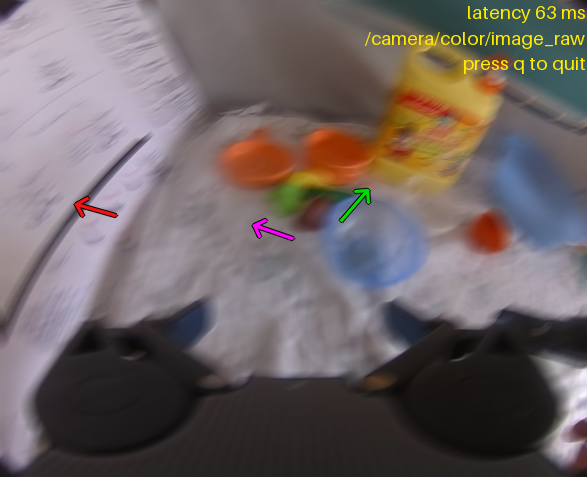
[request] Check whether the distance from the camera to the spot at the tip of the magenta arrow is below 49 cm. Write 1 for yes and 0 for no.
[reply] 1
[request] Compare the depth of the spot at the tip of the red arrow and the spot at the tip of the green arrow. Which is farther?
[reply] The spot at the tip of the green arrow.
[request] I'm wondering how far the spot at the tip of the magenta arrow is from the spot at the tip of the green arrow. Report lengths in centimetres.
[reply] Roughly 16.6 cm.
